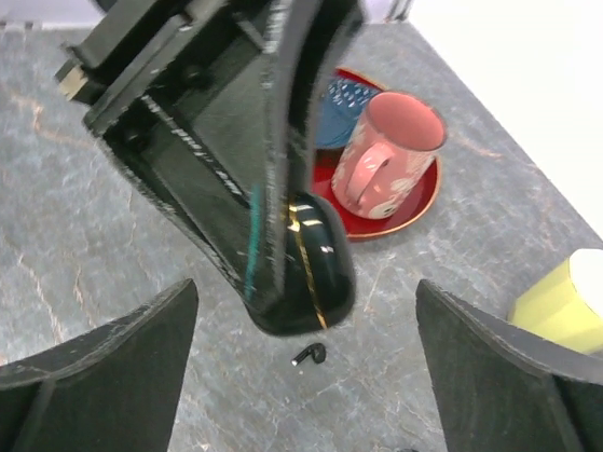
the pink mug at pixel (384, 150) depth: 15 in
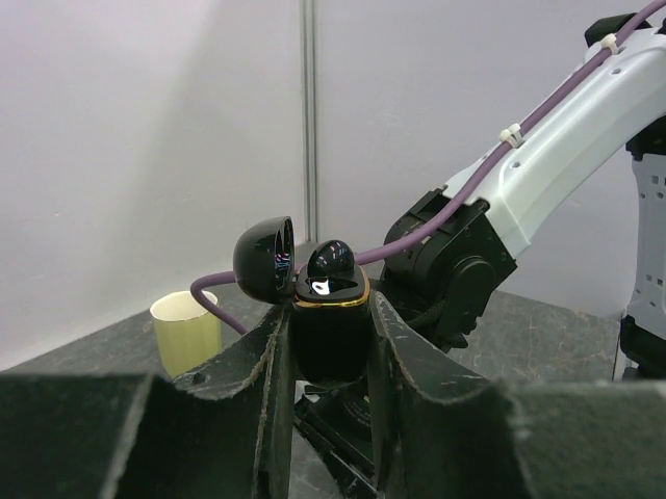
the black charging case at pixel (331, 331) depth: 5 in
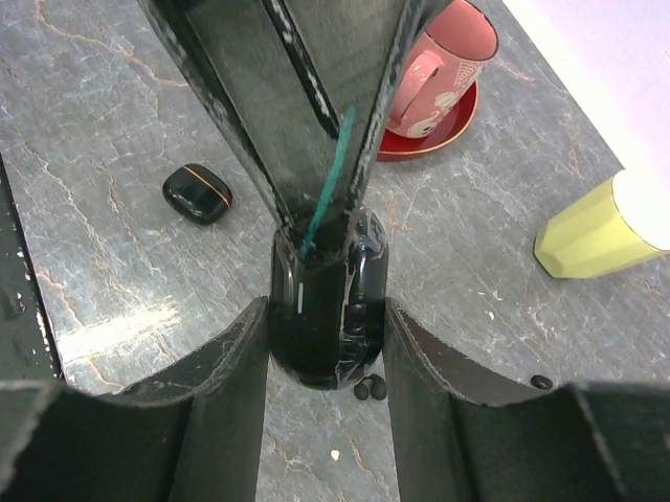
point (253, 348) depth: 4 in
